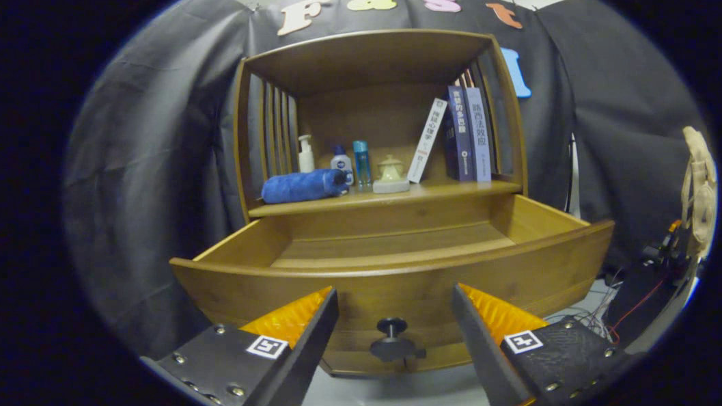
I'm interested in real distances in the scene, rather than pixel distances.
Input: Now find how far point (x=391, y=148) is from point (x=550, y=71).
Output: 95.4 cm
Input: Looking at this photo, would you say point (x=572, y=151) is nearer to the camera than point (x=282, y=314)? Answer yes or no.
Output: no
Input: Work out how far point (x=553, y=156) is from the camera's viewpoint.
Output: 68.9 cm
